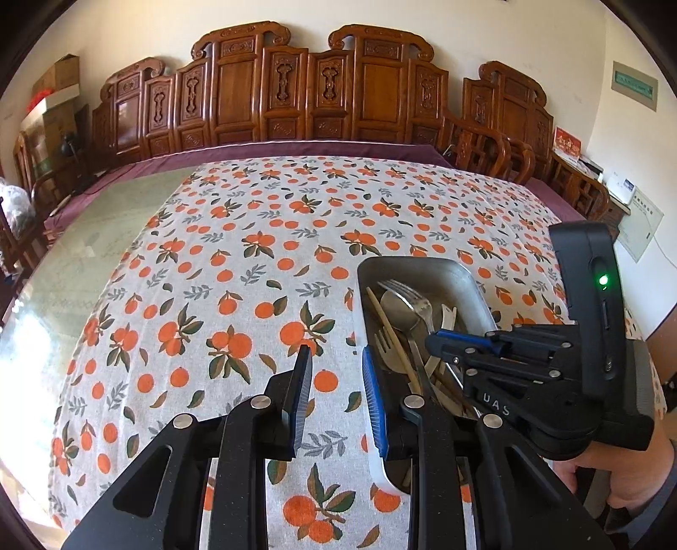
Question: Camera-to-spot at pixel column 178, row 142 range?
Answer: 102.3 cm

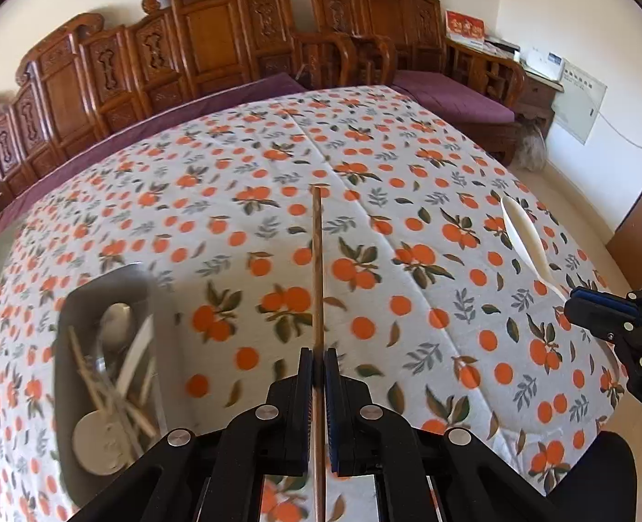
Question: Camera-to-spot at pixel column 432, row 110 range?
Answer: 77.5 cm

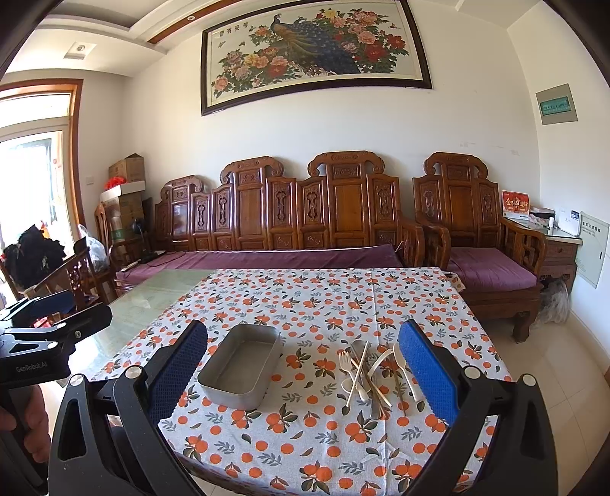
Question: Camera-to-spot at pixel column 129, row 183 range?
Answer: 163.4 cm

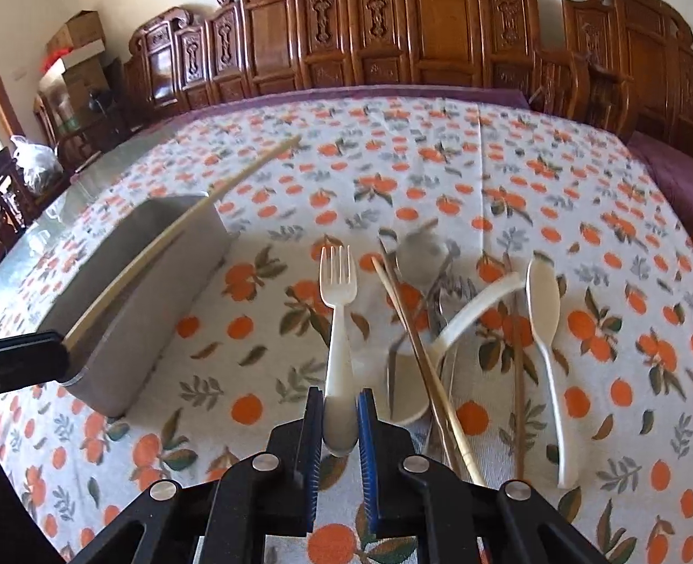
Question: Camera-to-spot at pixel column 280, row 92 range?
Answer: 124.2 cm

